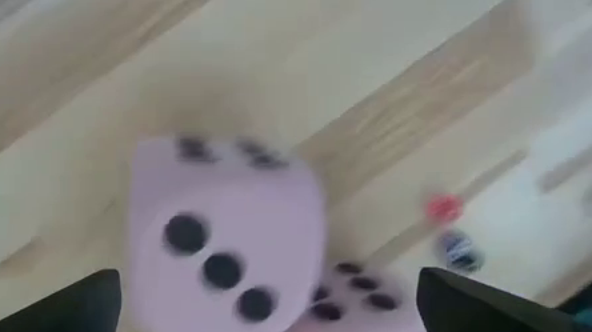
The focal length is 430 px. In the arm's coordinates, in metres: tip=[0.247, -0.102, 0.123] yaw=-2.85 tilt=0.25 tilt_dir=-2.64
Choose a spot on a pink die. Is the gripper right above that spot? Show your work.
Pink die: at (226, 199)
Spot straight below the gripper: (227, 222)
Error right in the picture ≈ -0.001 m
Error up in the picture ≈ 0.009 m
Picture right, in the arm's axes = (cos(yaw), sin(yaw)) = (cos(-2.85), sin(-2.85)) = (-0.958, -0.287)
Picture up, in the arm's axes = (-sin(yaw), cos(yaw)) = (0.287, -0.958)
Move = error right × picture right + error up × picture up = -0.001 × (-0.958, -0.287) + 0.009 × (0.287, -0.958) = (0.004, -0.008) m
Target = tip + move = (0.247, -0.102) + (0.004, -0.008) = (0.251, -0.110) m
Length of the move = √(0.004² + (-0.008)²) = 0.009 m
Lined up (within 0.02 m)? 0.009 < 0.02, so yes
